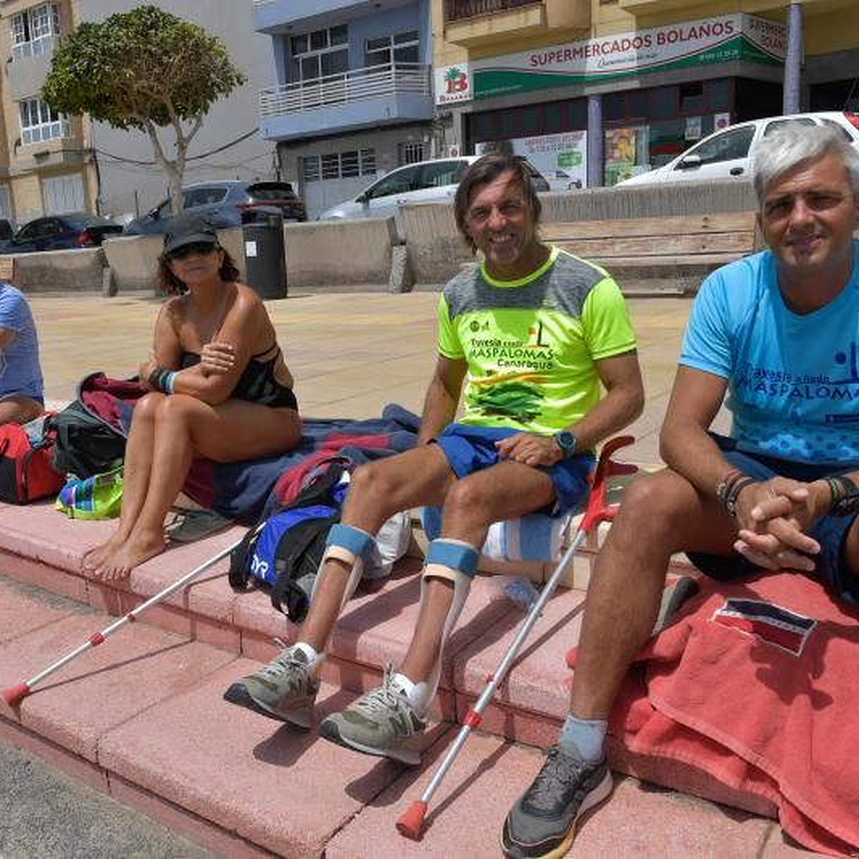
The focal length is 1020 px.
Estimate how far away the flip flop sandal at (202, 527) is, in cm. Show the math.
Edge pixels: (166, 525), (231, 525)
Real size ≈ 25.1 cm
Size in the image = 231 − 166 = 65 px
Depth = focal length × real size ÷ size in the image = 1020 × 25.1 ÷ 65 = 393.9 cm
